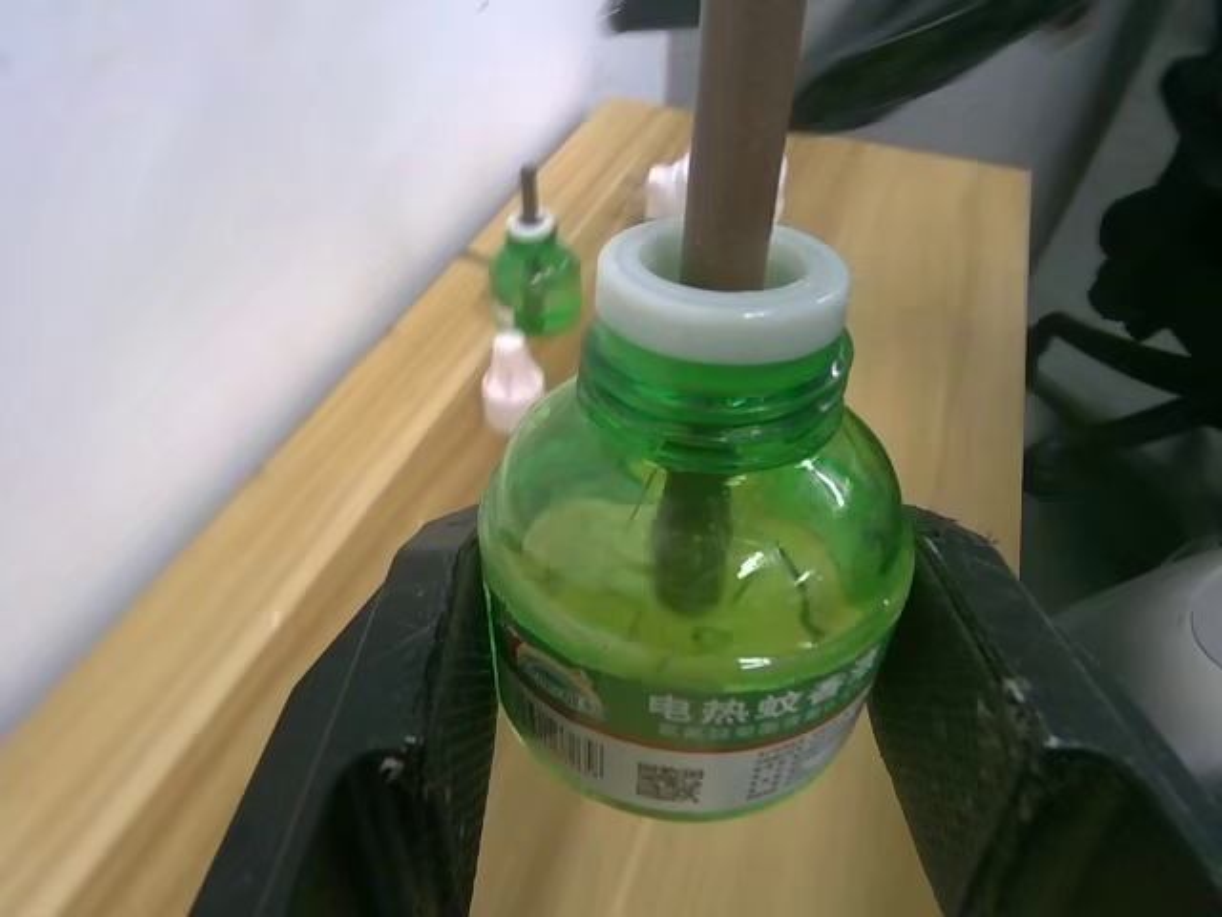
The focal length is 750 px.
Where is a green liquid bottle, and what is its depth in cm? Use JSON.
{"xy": [692, 612], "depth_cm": 6.6}
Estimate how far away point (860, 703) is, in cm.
7.6
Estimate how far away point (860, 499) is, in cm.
7.2
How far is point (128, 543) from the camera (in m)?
0.286
